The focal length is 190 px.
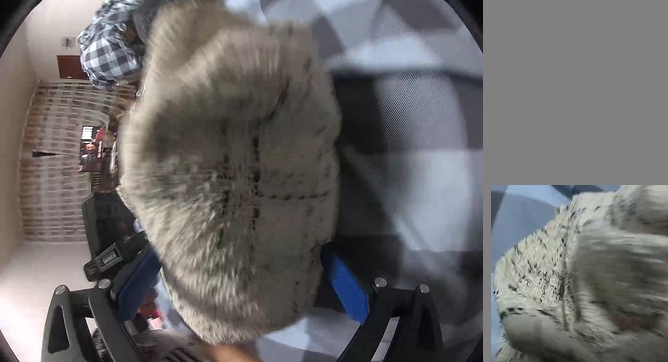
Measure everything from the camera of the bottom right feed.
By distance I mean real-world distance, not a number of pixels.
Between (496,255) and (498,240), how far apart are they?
0.040 feet

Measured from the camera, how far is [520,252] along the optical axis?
128 mm

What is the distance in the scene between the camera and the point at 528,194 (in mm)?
160

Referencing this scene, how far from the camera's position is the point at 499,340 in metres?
0.11

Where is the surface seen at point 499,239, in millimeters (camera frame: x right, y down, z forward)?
(-60, -28, 134)

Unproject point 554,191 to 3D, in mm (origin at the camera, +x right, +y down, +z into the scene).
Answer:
(-25, -85, 179)

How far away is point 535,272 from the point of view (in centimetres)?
12.1

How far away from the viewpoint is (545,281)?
4.65 inches

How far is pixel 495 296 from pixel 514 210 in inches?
2.97

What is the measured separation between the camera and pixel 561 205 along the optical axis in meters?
0.18

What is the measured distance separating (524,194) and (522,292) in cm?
9.8

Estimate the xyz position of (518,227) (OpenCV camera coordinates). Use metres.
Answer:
(-0.049, -0.039, 0.146)

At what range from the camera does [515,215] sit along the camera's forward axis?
14.7 centimetres

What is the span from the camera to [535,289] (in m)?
0.12

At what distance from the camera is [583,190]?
0.659 ft
